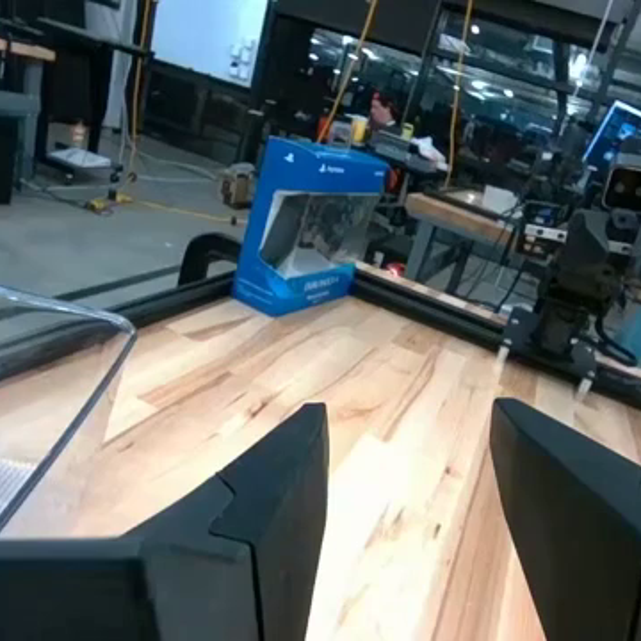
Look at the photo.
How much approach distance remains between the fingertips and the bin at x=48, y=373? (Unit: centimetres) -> Around 24.5 cm.
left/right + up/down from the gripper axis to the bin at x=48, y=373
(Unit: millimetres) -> 212 mm to the left; 101 mm down.
